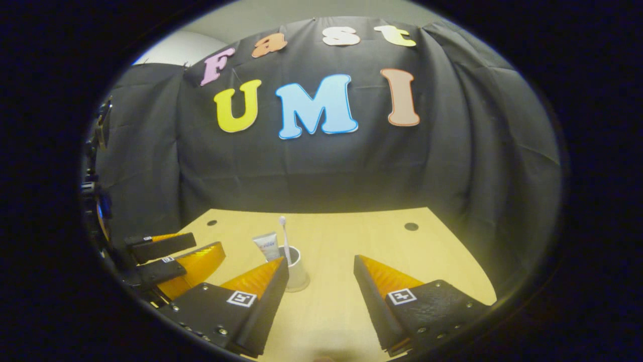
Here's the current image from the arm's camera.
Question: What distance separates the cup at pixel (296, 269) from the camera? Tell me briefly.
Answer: The z-distance from the camera to the cup at pixel (296, 269) is 28.6 cm.

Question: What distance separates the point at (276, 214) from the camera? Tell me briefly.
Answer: The z-distance from the camera to the point at (276, 214) is 70.4 cm.

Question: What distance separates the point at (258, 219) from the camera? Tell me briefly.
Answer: The z-distance from the camera to the point at (258, 219) is 66.7 cm.

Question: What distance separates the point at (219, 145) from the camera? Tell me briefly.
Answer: The z-distance from the camera to the point at (219, 145) is 77.1 cm.

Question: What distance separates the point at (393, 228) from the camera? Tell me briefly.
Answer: The z-distance from the camera to the point at (393, 228) is 51.0 cm.

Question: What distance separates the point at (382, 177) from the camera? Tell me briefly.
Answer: The z-distance from the camera to the point at (382, 177) is 65.2 cm.

